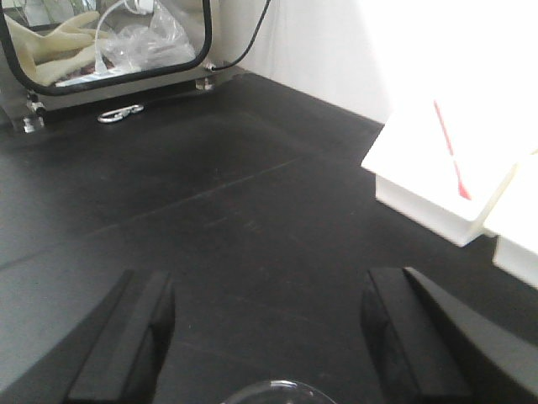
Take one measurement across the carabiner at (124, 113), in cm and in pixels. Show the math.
Physical span ≈ 9.6 cm
Edge pixels: (97, 120), (143, 109)
Span in pixels = √((143 − 97)² + (120 − 109)²) = 47 px
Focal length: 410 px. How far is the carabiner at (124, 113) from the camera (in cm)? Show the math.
Distance = focal length × physical span ÷ span in pixels = 410 × 9.6 ÷ 47 = 83.7 cm
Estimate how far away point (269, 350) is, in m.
0.37
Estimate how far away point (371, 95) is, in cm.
79.3
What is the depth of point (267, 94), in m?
0.96
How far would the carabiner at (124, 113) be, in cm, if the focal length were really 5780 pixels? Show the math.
Distance = focal length × physical span ÷ span in pixels = 5780 × 9.6 ÷ 47 = 1180.6 cm
